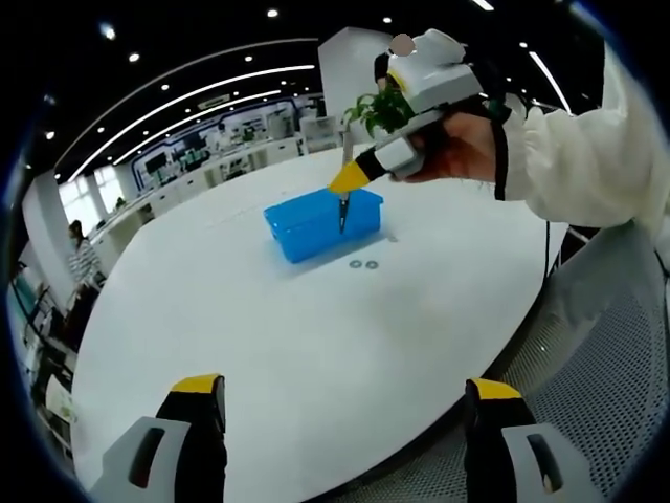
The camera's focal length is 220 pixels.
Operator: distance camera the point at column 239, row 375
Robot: 181 mm
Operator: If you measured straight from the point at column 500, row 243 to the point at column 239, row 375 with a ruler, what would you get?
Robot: 398 mm
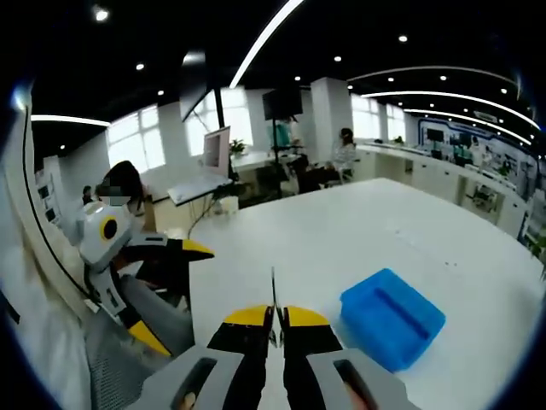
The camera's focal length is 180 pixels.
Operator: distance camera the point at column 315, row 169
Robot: 2249 mm
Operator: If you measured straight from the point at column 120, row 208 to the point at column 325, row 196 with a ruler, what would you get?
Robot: 757 mm
